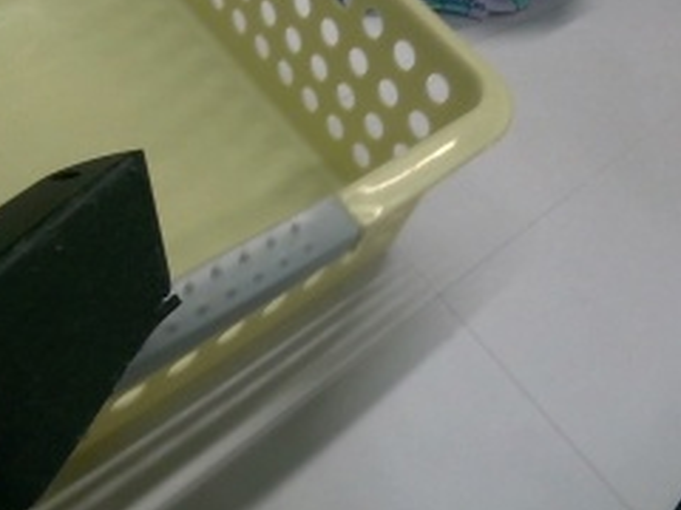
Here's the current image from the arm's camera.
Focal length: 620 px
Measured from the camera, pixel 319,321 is 0.209 m away.
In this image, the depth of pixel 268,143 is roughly 0.243 m.
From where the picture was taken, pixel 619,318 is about 0.234 m away.
